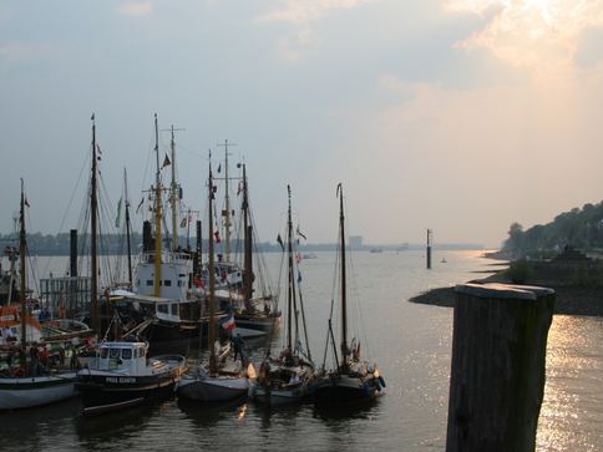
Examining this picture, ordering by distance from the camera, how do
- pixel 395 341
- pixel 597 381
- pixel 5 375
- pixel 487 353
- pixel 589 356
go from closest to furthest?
1. pixel 487 353
2. pixel 5 375
3. pixel 597 381
4. pixel 589 356
5. pixel 395 341

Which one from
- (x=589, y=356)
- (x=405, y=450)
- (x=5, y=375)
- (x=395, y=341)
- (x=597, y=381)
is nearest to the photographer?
(x=405, y=450)

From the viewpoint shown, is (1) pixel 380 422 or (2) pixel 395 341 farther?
(2) pixel 395 341

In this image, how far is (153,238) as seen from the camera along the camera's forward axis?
68.2 m

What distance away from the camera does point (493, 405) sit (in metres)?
4.18

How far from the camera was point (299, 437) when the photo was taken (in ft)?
88.4

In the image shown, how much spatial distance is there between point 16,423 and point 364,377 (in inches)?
622

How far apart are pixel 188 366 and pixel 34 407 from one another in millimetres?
10858

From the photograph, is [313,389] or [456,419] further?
[313,389]

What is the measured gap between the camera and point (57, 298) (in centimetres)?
5764

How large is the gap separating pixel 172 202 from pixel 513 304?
192 ft

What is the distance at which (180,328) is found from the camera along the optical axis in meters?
51.6

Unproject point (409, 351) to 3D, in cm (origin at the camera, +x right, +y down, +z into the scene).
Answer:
(782, 928, 5223)

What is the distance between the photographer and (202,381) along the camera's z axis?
32355mm

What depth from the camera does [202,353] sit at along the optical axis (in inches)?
1943

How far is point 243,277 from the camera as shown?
73734 mm

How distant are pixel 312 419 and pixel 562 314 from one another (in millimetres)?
54371

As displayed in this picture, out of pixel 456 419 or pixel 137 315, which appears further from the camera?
pixel 137 315

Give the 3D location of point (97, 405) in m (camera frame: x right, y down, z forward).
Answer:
(-9.07, 8.01, 30.25)

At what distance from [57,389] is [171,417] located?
6.12 m

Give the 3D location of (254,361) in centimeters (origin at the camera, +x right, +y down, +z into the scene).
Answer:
(-318, 920, 4697)

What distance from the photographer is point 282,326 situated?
239 feet

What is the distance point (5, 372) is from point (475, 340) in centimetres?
3154
